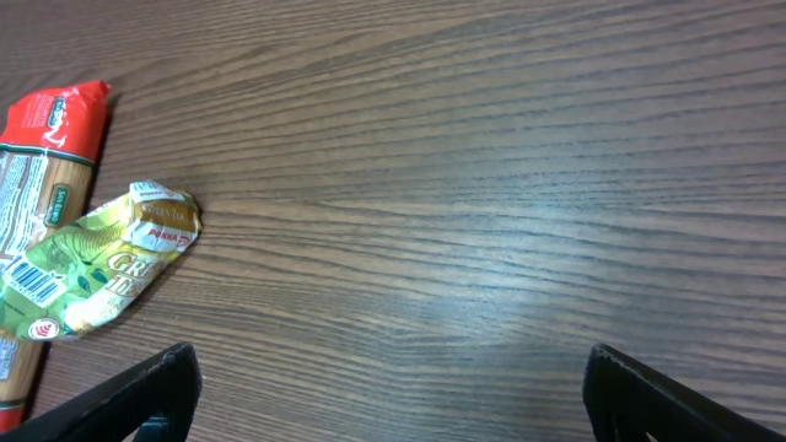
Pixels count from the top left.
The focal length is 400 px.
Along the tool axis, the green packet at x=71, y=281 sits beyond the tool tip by 14.0 cm.
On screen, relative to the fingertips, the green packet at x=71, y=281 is higher.
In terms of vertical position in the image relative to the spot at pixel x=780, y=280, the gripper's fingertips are further down.
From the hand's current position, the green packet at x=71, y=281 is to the left.
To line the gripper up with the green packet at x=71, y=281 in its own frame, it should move 20.4 cm to the left and 7.0 cm down.
